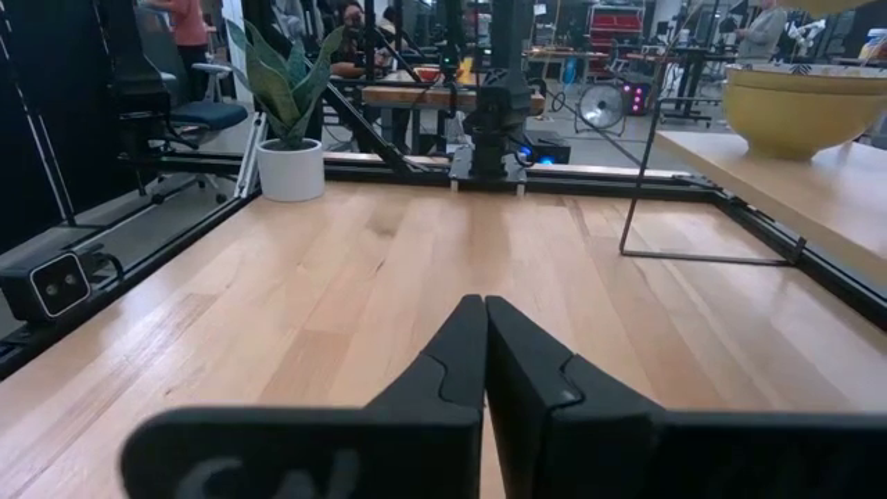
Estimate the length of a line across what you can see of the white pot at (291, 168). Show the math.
Physical size ≈ 9.2 cm
Opposite edges: (260, 172), (323, 169)
Size in the image = √((323 - 260)² + (172 - 169)²) = 63 px
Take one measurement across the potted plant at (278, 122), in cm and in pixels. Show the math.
Physical size ≈ 20.2 cm
Opposite edges: (274, 200), (283, 57)
Size in the image = √((283 - 274)² + (200 - 57)²) = 143 px
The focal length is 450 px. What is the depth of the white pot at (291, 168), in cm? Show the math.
Distance from the camera = focal length × physical size / size in the image = 450 × 9.2 / 63 = 65.7 cm
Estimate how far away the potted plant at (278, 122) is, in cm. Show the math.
Distance from the camera = focal length × physical size / size in the image = 450 × 20.2 / 143 = 63.6 cm
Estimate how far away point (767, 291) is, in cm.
50.2
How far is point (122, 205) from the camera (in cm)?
231.3
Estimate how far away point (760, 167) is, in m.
0.365
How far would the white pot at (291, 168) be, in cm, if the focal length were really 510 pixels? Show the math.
Distance from the camera = focal length × physical size / size in the image = 510 × 9.2 / 63 = 74.5 cm
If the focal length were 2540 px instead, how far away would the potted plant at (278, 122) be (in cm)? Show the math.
Distance from the camera = focal length × physical size / size in the image = 2540 × 20.2 / 143 = 358.8 cm
